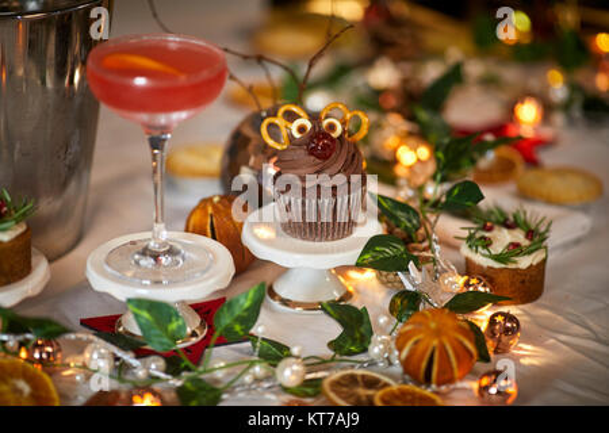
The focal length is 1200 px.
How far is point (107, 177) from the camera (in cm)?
113.0
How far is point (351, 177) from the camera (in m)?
0.864
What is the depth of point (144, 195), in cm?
109.7
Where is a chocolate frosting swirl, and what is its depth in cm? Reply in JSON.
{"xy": [314, 165], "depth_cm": 85.3}
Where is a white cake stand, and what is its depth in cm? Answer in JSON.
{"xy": [163, 291], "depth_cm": 78.8}
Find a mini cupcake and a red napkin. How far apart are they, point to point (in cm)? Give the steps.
Mini cupcake: at (318, 172), depth ~ 85.6 cm
Red napkin: at (188, 351), depth ~ 83.0 cm
Offset in the image plane ~ 15.4 cm
Depth offset = 85.6 - 83.0 = 2.6 cm
Total distance = sqrt(offset in the image plane**2 + depth offset**2) = sqrt(15.4**2 + 2.6**2) = 15.6 cm
